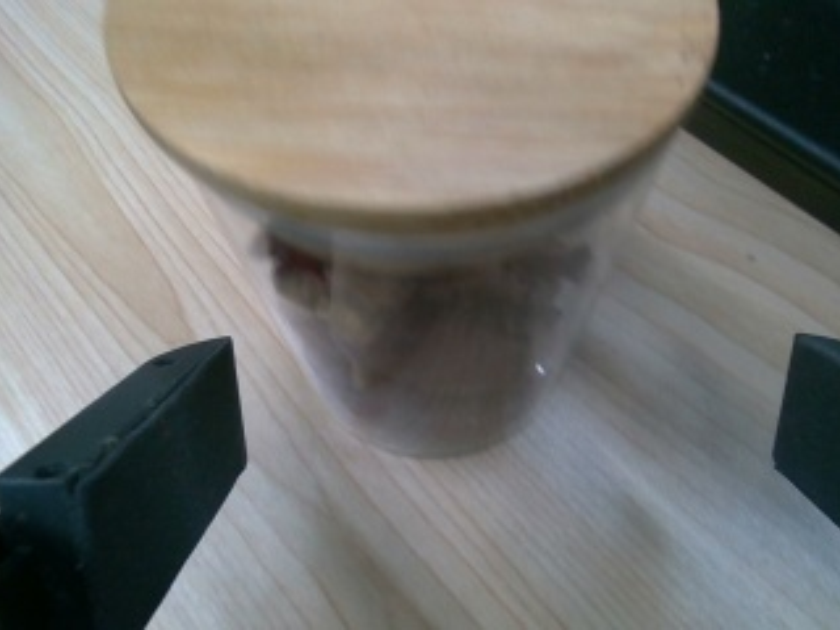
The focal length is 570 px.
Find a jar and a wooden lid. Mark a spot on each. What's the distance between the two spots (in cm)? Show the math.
Jar: at (418, 137), depth: about 5.2 cm
Wooden lid: at (387, 114), depth: about 5.3 cm
Gap in the image plane: about 0.4 cm
Depth gap = 5.3 - 5.2 = 0.1 cm
Distance = sqrt(gap in the image plane^2 + depth gap^2) = sqrt(0.4^2 + 0.1^2) = 0.4 cm
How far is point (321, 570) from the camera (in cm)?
11.3
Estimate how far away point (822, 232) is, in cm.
15.3
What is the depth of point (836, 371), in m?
0.075
